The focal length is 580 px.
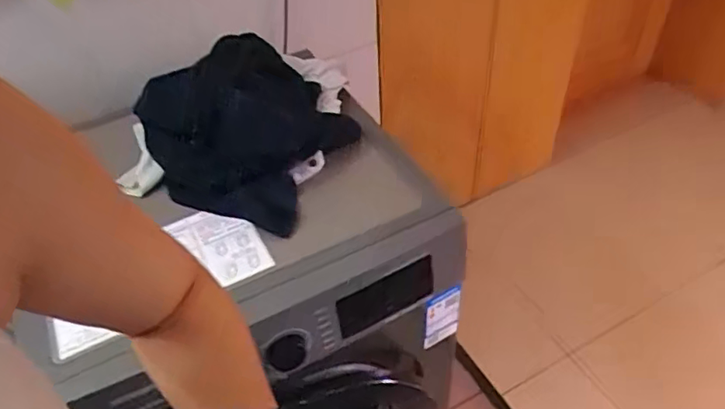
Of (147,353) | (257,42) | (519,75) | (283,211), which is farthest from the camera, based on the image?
(519,75)

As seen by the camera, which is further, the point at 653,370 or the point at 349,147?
the point at 653,370

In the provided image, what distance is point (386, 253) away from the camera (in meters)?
0.78

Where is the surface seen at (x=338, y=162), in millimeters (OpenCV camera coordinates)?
(-37, -64, 875)

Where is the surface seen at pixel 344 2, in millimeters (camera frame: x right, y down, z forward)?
(-40, -437, 1256)

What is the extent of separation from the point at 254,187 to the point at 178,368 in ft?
1.58

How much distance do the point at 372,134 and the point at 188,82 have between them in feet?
0.97

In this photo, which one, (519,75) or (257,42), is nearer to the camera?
(257,42)

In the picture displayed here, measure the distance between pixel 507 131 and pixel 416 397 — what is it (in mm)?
751

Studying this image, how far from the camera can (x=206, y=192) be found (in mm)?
872

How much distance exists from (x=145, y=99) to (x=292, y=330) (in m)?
0.44

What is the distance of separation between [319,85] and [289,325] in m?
0.41

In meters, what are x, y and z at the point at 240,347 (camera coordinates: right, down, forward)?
(-0.087, 0.102, 0.414)

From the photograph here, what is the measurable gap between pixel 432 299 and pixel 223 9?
675 mm

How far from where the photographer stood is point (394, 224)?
0.81m

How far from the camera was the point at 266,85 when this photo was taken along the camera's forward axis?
2.951 ft

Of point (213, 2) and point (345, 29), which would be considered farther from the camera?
point (345, 29)

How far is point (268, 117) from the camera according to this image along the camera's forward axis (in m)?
0.89

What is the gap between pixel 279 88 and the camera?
90.2cm

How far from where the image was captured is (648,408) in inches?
58.59

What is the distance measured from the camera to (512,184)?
1.81 metres

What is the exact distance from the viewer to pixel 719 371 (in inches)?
59.12

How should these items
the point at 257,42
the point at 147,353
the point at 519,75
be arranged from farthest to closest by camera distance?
the point at 519,75 → the point at 257,42 → the point at 147,353
